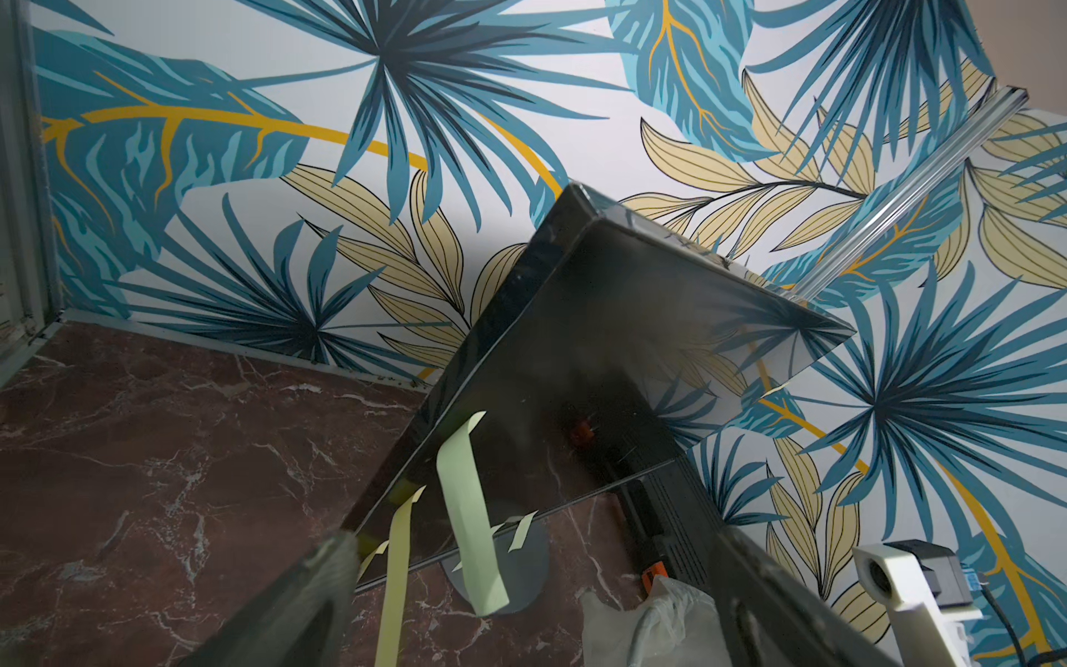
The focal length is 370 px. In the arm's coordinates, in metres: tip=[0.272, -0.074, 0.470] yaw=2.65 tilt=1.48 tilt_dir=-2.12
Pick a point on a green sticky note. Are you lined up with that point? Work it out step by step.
Green sticky note: pixel (471, 519)
Going straight down, the gripper lands: below the picture
Error right in the picture ≈ 0.002 m
Error up in the picture ≈ 0.032 m
Picture right, in the arm's axes = (cos(yaw), sin(yaw)) = (cos(2.65), sin(2.65)) = (-0.882, 0.472)
Picture up, in the arm's axes = (-sin(yaw), cos(yaw)) = (-0.472, -0.882)
Move = error right × picture right + error up × picture up = 0.002 × (-0.882, 0.472) + 0.032 × (-0.472, -0.882) = (-0.017, -0.027) m
Goal = tip + move = (0.272, -0.074) + (-0.017, -0.027) = (0.255, -0.101) m
Distance to move = √((-0.017)² + (-0.027)²) = 0.032 m
Lined up (within 0.02 m)? 0.032 ≥ 0.02, so no
